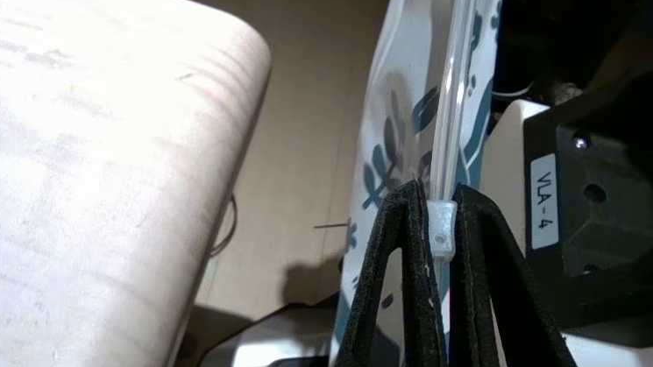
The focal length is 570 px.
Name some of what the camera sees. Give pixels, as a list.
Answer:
- printed bag [431, 74]

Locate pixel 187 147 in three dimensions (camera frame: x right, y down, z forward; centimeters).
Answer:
(-8.4, -2.1, 35.8)

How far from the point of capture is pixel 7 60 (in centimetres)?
36.3

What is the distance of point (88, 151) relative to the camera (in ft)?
1.115

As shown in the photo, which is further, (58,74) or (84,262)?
(58,74)

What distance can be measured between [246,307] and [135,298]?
0.797 m

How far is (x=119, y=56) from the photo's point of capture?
383mm

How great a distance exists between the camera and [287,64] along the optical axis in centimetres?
143.4

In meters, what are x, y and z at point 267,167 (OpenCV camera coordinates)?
(-0.124, -0.031, 1.257)

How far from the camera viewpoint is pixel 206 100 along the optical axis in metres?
0.382

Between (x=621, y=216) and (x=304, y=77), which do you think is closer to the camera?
(x=621, y=216)

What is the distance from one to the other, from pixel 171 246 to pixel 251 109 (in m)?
0.127

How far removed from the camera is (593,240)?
18.7 cm

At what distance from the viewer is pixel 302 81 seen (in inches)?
55.75

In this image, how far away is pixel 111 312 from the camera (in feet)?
0.962

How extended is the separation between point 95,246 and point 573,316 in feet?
0.791

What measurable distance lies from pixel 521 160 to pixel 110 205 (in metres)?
0.221

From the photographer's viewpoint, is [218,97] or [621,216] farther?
[218,97]
